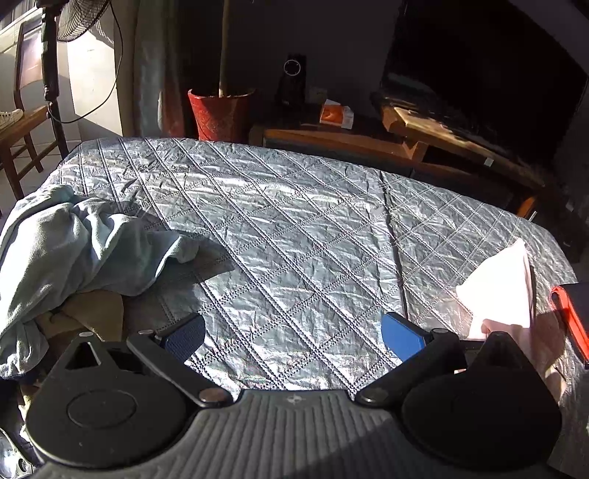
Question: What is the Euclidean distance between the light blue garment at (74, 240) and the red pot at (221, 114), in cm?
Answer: 77.0

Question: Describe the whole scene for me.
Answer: A black gripper with two blue-tipped fingers reaches toward a shiny, silver quilted surface lit by bright sunlight. Pale blue fabric lies on the left side, and a whitish cloth and a red and black item are on the right. Behind it are a fan, a wooden chair, a plant in a reddish pot and a big dark screen on a wooden stand.

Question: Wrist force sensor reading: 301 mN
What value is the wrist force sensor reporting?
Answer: The wrist force sensor is reporting 301 mN.

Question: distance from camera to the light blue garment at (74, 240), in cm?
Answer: 22.5

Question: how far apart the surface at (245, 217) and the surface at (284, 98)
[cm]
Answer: 82.2

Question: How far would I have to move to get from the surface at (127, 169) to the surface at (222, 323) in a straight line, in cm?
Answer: 33.9

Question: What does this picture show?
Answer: It shows a robot gripper in front of a silver quilted surface with cloths on it, in a room with a television, a potted plant and a fan.

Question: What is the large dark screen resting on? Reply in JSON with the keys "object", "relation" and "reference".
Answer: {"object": "large dark screen", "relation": "on", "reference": "wooden stand"}

